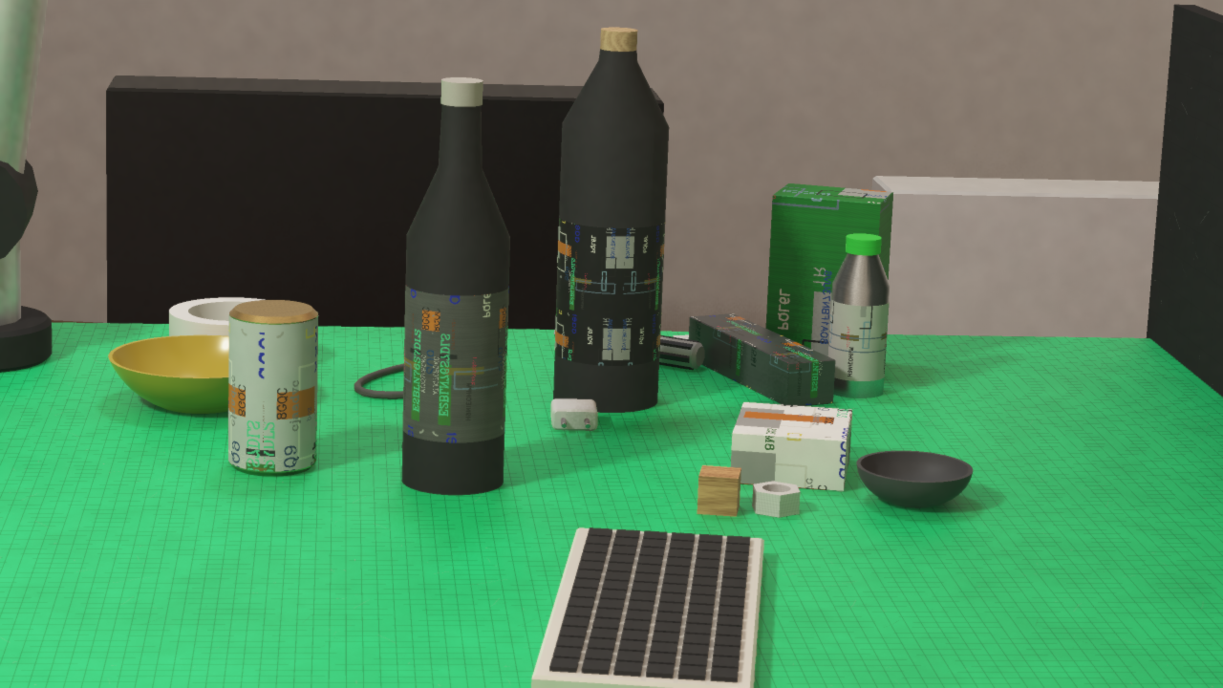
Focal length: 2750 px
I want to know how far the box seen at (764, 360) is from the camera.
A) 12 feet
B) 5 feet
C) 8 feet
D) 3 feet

C

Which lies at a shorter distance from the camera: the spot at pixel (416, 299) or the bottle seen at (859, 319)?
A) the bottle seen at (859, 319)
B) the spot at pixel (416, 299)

B

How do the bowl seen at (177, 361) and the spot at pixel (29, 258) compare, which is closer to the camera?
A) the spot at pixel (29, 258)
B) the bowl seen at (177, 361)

B

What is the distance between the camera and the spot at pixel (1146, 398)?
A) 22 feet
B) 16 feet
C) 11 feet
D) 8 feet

D

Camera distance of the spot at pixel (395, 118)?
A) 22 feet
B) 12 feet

B

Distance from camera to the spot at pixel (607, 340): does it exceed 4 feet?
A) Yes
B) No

A

